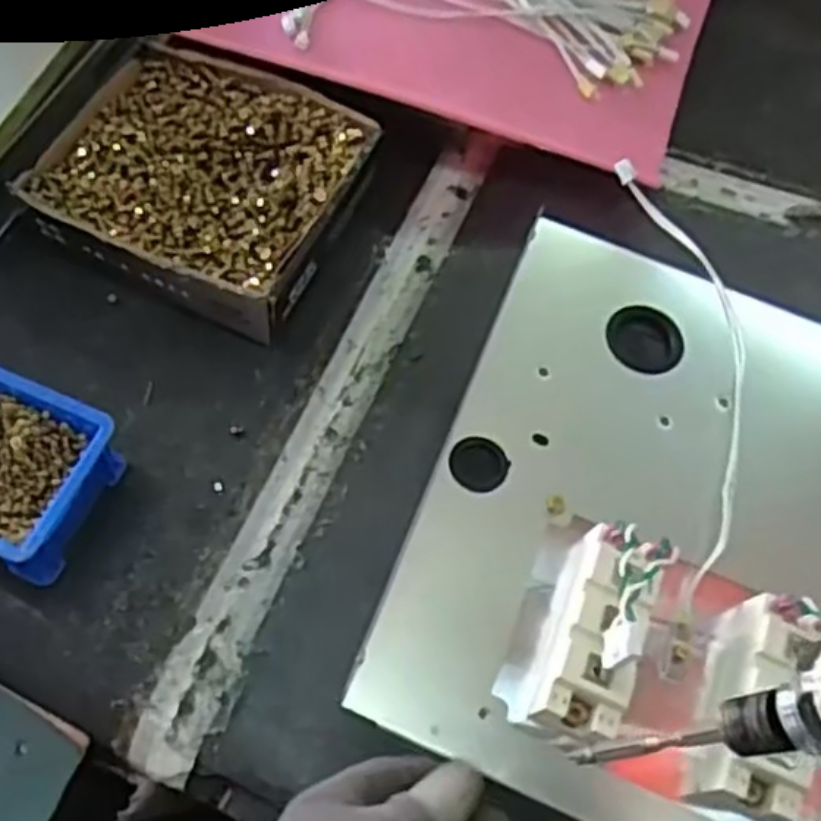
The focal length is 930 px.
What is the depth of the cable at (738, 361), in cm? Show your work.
Edges: (624, 158), (686, 624)
Actual span ≈ 26.3 cm
Span in pixels = √((686 - 624)² + (624 - 158)²) = 470 px
Distance = focal length · actual span / span in pixels = 930 · 26.3 / 470 = 52.0 cm
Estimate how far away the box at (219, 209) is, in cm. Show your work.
Edges: (56, 136), (316, 273)
Actual span ≈ 20.6 cm
Span in pixels = √((316 - 56)² + (273 - 136)²) = 294 px
Distance = focal length · actual span / span in pixels = 930 · 20.6 / 294 = 65.2 cm
